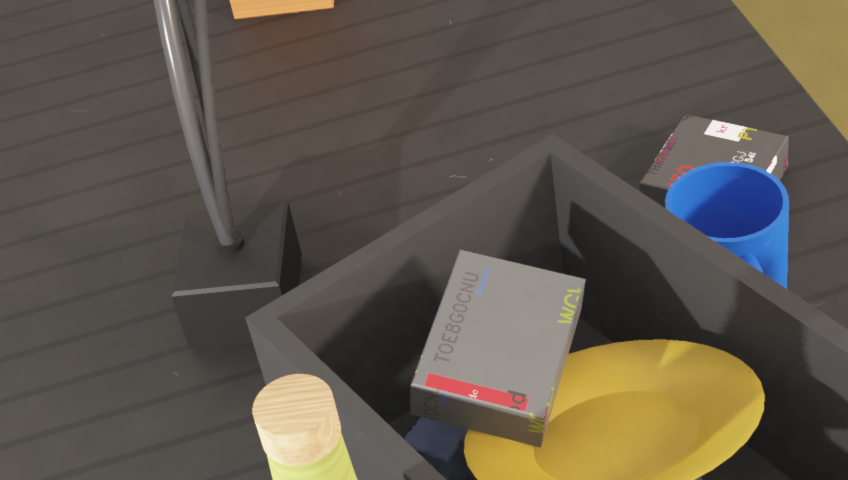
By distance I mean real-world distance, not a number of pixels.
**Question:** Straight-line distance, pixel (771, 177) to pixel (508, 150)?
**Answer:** 0.223m

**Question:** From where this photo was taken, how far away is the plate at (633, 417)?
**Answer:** 0.743m

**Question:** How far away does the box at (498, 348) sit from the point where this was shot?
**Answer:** 0.744m

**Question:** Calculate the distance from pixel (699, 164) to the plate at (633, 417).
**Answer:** 0.257m

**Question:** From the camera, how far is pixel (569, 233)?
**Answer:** 0.861m

